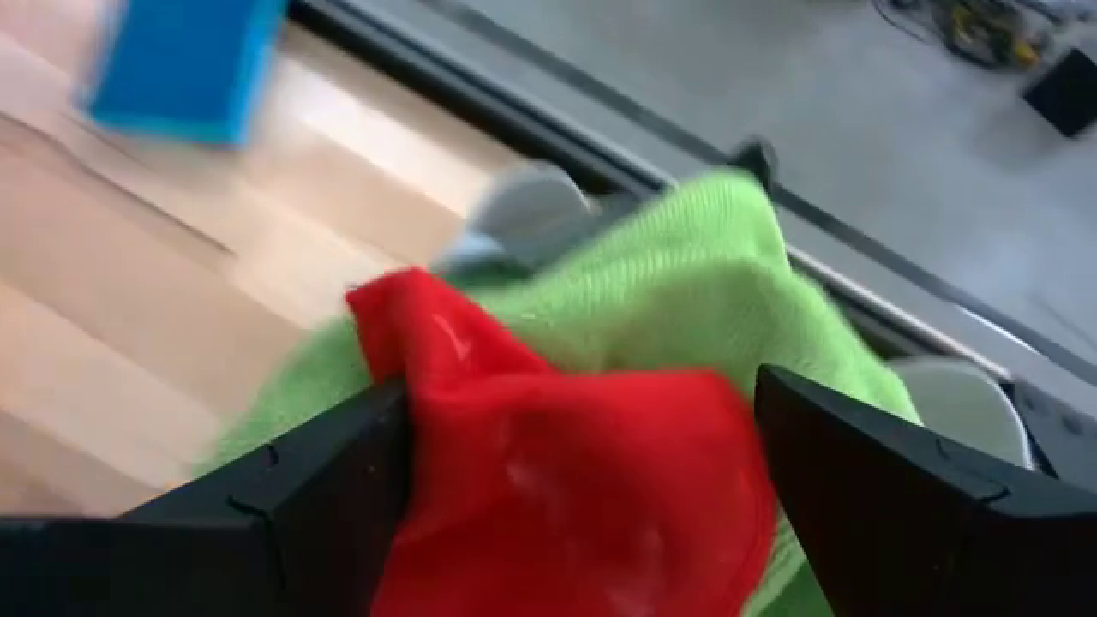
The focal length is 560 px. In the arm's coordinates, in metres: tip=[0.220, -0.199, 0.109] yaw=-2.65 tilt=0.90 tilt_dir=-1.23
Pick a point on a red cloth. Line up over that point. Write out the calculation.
Red cloth: pixel (566, 463)
Spot straight below the gripper: (599, 397)
Error right in the image: about -0.008 m
Error up in the image: about -0.015 m
Image right, in the arm's axes = (cos(yaw), sin(yaw)) = (cos(-2.65), sin(-2.65)) = (-0.882, -0.472)
Image up, in the arm's axes = (-sin(yaw), cos(yaw)) = (0.472, -0.882)
Move = error right * image right + error up * image up = -0.008 * (-0.882, -0.472) + (-0.015) * (0.472, -0.882) = (0.000, 0.017) m
Goal = tip + move = (0.220, -0.199) + (0.000, 0.017) = (0.220, -0.182) m
Distance to move = sqrt(0.000^2 + 0.017^2) = 0.017 m
Lined up before moving (within 0.02 m)? 0.017 < 0.02, so yes
